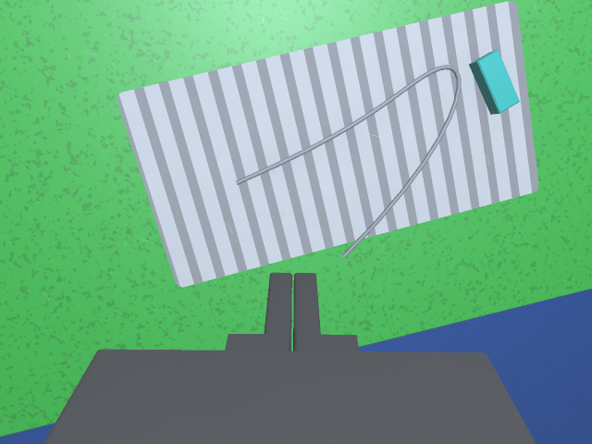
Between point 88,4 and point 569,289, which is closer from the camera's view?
point 88,4

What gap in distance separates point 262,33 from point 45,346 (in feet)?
1.259

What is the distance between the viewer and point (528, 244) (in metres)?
0.491

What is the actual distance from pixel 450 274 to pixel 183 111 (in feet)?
1.094

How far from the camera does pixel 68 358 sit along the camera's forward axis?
45.2 centimetres

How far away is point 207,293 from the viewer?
0.456 metres

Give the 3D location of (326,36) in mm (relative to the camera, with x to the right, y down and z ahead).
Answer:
(29, -181, 422)

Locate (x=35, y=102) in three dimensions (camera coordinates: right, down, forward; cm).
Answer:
(-24.2, -11.1, 40.2)

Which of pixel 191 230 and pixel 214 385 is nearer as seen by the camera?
pixel 214 385

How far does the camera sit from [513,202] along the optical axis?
1.571 feet

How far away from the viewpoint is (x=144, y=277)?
44.5 centimetres

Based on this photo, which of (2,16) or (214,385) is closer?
(214,385)

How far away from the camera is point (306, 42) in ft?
1.381

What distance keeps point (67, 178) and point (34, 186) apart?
31 millimetres

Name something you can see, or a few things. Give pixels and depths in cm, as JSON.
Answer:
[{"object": "block", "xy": [494, 82], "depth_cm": 43.0}]

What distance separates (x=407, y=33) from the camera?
430mm

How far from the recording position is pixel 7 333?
43.9 centimetres

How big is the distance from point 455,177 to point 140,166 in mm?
326
